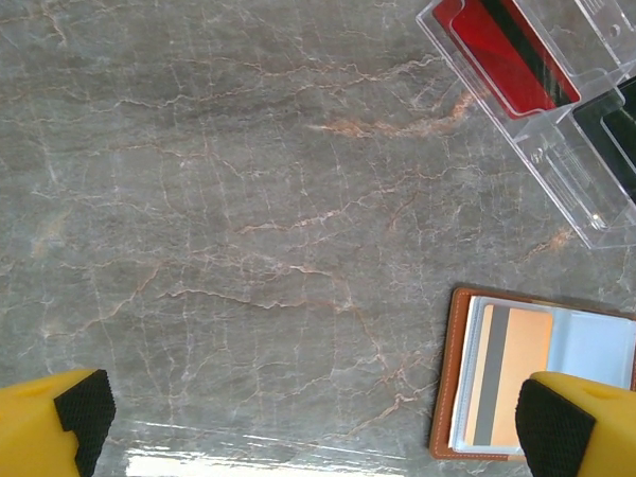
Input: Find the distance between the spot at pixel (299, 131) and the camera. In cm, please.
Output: approx. 23.0 cm
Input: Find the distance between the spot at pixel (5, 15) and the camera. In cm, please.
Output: approx. 18.9 cm
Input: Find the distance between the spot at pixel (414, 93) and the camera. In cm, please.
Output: approx. 25.1 cm
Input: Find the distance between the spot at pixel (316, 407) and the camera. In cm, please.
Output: approx. 23.6 cm
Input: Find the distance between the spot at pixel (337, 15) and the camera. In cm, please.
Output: approx. 23.6 cm
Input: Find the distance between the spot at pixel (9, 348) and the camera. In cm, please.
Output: approx. 19.2 cm
